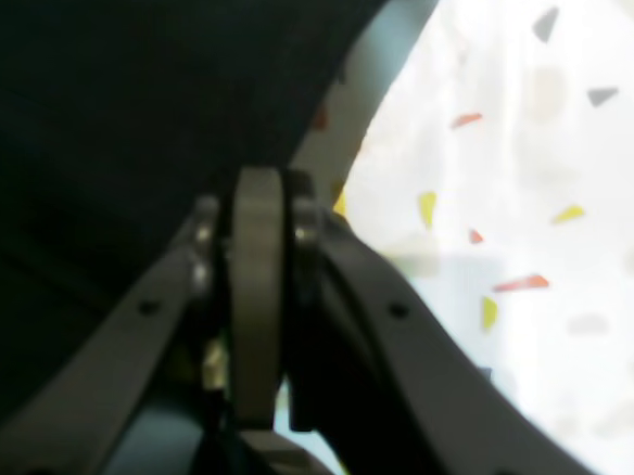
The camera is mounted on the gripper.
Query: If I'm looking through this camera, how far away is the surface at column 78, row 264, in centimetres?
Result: 14.9
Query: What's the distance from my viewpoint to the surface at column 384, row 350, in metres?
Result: 0.076
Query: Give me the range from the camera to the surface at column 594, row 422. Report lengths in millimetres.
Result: 157
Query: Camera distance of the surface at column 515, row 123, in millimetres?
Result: 151
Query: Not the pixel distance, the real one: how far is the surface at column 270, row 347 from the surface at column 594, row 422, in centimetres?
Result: 10.4
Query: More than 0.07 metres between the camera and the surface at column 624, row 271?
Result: yes
